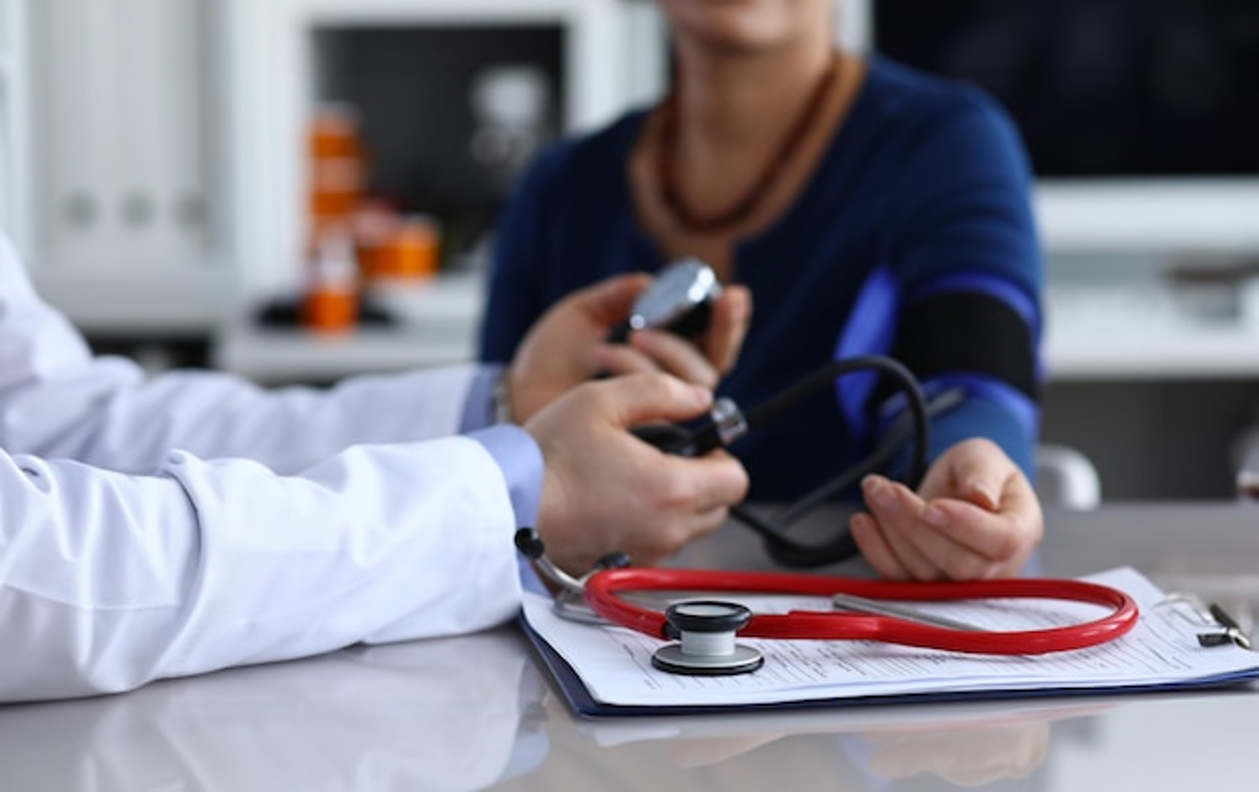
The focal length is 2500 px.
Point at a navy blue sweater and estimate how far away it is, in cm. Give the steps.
Pixel: (827, 272)
Opposite edges: (497, 252), (1036, 284)
Apparent size = sqrt((1036 - 497)**2 + (284 - 252)**2) = 540 px
Actual size ~ 37.4 cm
Depth = focal length * actual size / apparent size = 2500 * 37.4 / 540 = 173.1 cm
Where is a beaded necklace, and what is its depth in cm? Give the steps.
Pixel: (757, 185)
Opposite edges: (664, 200), (837, 73)
Apparent size = sqrt((837 - 664)**2 + (200 - 73)**2) = 215 px
Actual size ~ 15.8 cm
Depth = focal length * actual size / apparent size = 2500 * 15.8 / 215 = 183.7 cm
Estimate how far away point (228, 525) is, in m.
1.17
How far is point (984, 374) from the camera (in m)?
1.55
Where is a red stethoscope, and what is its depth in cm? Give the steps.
Pixel: (849, 620)
Opposite edges: (560, 602), (1133, 620)
Apparent size = sqrt((1133 - 560)**2 + (620 - 602)**2) = 573 px
Actual size ~ 26.9 cm
Depth = focal length * actual size / apparent size = 2500 * 26.9 / 573 = 117.4 cm
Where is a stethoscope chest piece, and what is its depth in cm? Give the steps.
Pixel: (706, 640)
Opposite edges: (656, 650), (759, 652)
Apparent size = sqrt((759 - 656)**2 + (652 - 650)**2) = 103 px
Actual size ~ 4.7 cm
Depth = focal length * actual size / apparent size = 2500 * 4.7 / 103 = 114.1 cm
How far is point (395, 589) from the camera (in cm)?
121.0
